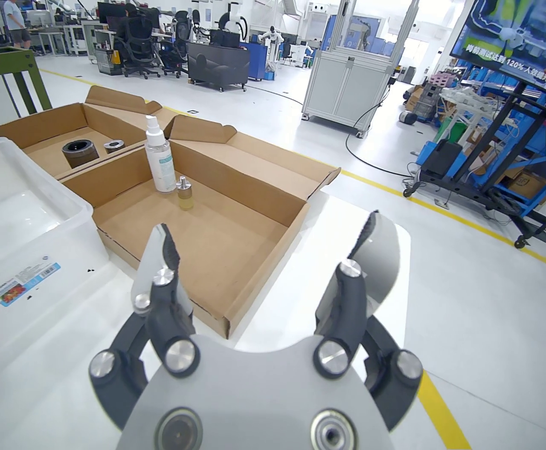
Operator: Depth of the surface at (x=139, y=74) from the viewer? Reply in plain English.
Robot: Judging by eye, the surface at (x=139, y=74) is 3.66 m from the camera.
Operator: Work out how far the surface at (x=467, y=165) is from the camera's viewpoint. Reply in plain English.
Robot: The image puts the surface at (x=467, y=165) at a depth of 1.70 m.
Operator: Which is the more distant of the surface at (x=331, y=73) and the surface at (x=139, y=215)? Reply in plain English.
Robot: Of the surface at (x=331, y=73) and the surface at (x=139, y=215), the more distant from the viewpoint is the surface at (x=331, y=73).
